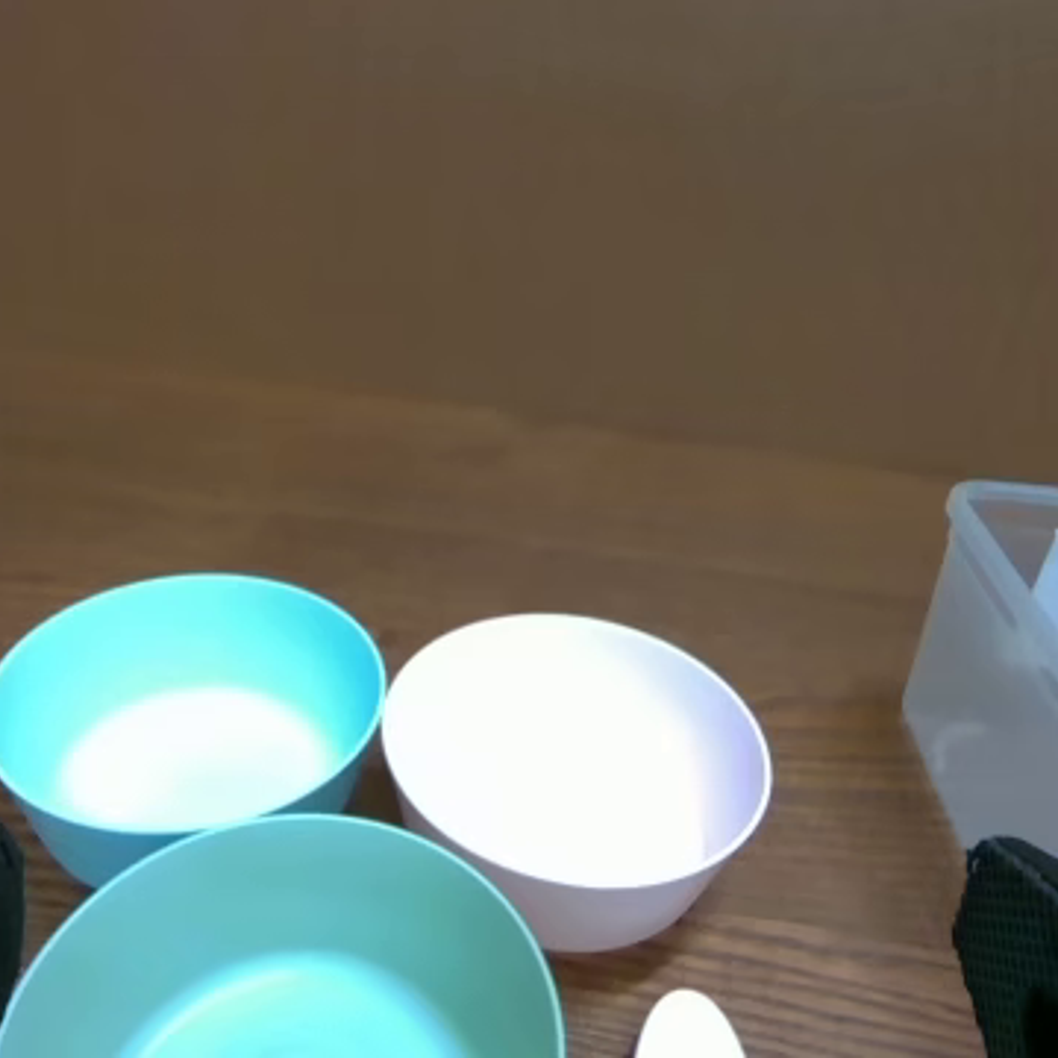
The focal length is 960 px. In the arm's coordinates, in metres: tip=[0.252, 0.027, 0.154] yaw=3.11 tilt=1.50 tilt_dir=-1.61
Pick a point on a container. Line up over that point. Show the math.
Container: at (577, 759)
Spot straight below the gripper: below the picture
Error right in the picture ≈ 0.046 m
Error up in the picture ≈ 0.191 m
Picture right, in the arm's axes = (cos(yaw), sin(yaw)) = (cos(3.11), sin(3.11)) = (-1.000, 0.032)
Picture up, in the arm's axes = (-sin(yaw), cos(yaw)) = (-0.032, -1.000)
Move = error right · picture right + error up · picture up = 0.046 · (-1.000, 0.032) + 0.191 · (-0.032, -1.000) = (-0.052, -0.190) m
Goal = tip + move = (0.252, 0.027) + (-0.052, -0.190) = (0.200, -0.163) m
Distance to move = √((-0.052)² + (-0.190)²) = 0.197 m
Already lined up (within 0.02 m)? 0.197 ≥ 0.02, so no
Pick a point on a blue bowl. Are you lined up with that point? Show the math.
Blue bowl: at (180, 703)
Spot straight below the gripper: below the picture
Error right in the picture ≈ -0.098 m
Error up in the picture ≈ 0.203 m
Picture right, in the arm's axes = (cos(yaw), sin(yaw)) = (cos(3.11), sin(3.11)) = (-1.000, 0.032)
Picture up, in the arm's axes = (-sin(yaw), cos(yaw)) = (-0.032, -1.000)
Move = error right · picture right + error up · picture up = -0.098 · (-1.000, 0.032) + 0.203 · (-0.032, -1.000) = (0.092, -0.206) m
Goal = tip + move = (0.252, 0.027) + (0.092, -0.206) = (0.344, -0.179) m
Distance to move = √(0.092² + (-0.206)²) = 0.226 m
Lined up (within 0.02 m)? 0.226 ≥ 0.02, so no
